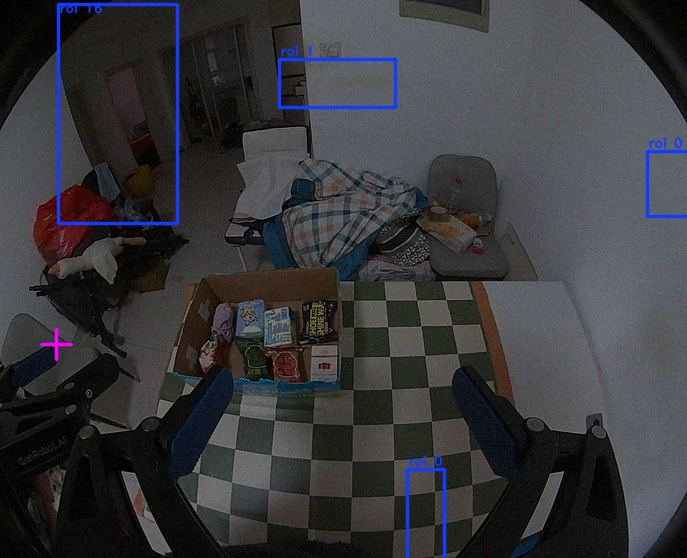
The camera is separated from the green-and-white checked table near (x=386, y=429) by 47 centimetres.
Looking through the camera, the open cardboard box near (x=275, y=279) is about 59 centimetres away.
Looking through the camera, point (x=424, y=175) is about 120 centimetres away.
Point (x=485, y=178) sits 110 centimetres from the camera.
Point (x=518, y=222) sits 101 centimetres from the camera.
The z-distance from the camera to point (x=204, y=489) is 38 centimetres.
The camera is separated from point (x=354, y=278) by 123 centimetres.
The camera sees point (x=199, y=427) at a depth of 8 centimetres.
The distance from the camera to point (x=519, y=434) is 6 centimetres.
